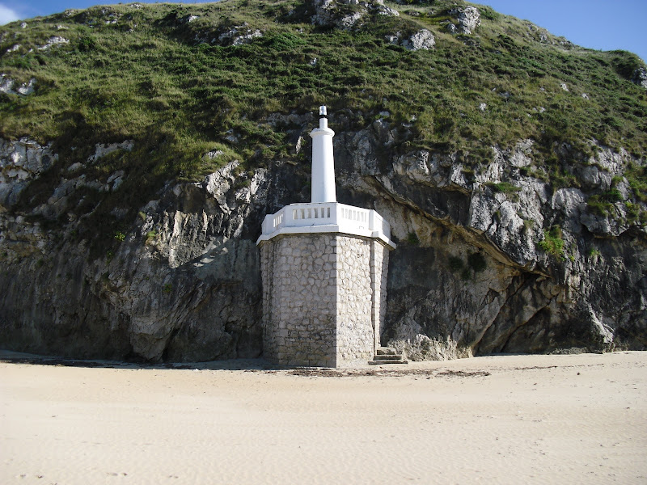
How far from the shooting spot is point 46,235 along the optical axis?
73.7 ft

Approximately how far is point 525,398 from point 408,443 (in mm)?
4514

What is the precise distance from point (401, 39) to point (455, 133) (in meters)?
14.0

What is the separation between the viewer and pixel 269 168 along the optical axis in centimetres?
2211

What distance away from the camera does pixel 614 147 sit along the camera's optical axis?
23.2 metres

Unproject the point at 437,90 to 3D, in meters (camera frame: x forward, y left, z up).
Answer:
(25.92, -5.66, 7.54)

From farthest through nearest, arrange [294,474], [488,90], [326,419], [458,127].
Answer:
1. [488,90]
2. [458,127]
3. [326,419]
4. [294,474]

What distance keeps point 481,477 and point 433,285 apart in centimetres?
1410

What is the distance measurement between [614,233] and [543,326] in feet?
15.1

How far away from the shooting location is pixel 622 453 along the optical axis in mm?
7227

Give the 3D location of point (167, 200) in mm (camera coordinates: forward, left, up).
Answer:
(20625, 6155, 1670)

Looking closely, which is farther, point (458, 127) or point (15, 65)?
point (15, 65)

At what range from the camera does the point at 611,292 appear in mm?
19953

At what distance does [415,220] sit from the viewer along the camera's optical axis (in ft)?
68.3

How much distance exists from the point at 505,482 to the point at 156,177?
19.0 metres

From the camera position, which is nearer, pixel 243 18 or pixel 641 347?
pixel 641 347

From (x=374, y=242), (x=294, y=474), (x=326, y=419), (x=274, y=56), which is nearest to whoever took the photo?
(x=294, y=474)

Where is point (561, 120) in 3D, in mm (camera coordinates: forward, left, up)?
(24031, -10915, 5615)

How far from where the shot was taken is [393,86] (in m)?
25.9

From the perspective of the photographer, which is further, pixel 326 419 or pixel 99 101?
pixel 99 101

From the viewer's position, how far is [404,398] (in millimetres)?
11344

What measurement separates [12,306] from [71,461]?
60.2 feet

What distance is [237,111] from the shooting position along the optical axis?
82.4 feet
